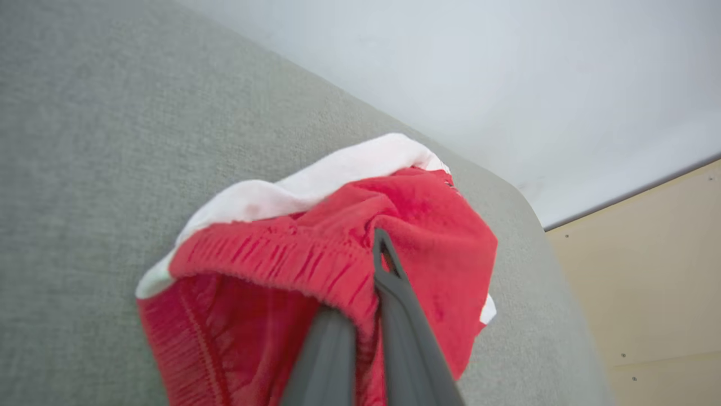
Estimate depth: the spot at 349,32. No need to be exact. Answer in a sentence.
The spot at 349,32 has a depth from the camera of 40 centimetres.
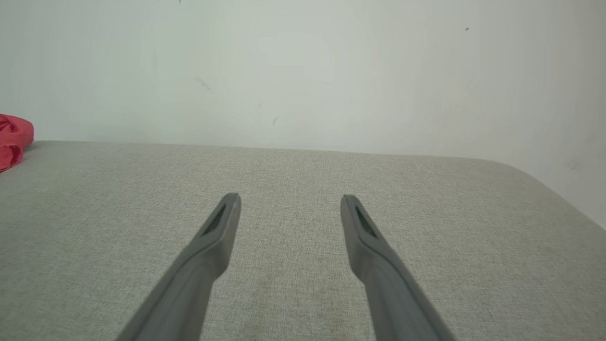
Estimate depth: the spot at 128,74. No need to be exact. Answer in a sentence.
The spot at 128,74 has a depth from the camera of 56 centimetres.
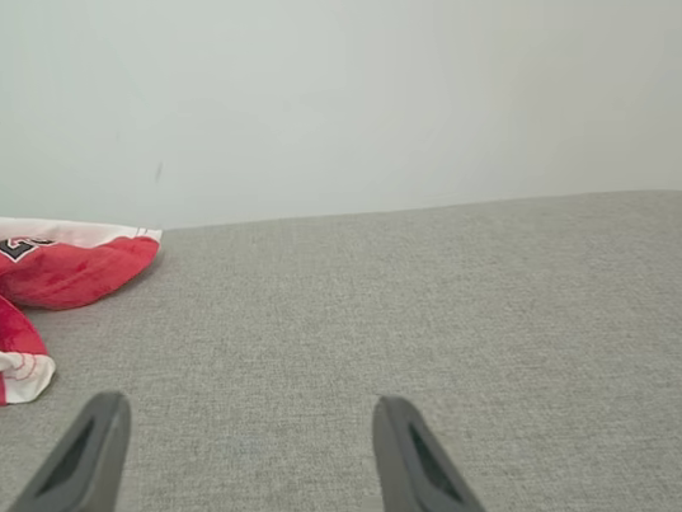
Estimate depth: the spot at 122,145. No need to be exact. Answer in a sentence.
The spot at 122,145 has a depth from the camera of 58 centimetres.
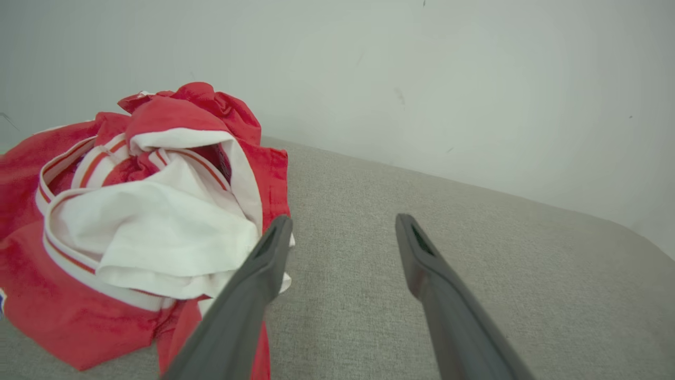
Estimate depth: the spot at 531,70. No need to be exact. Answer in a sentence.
The spot at 531,70 has a depth from the camera of 50 centimetres.
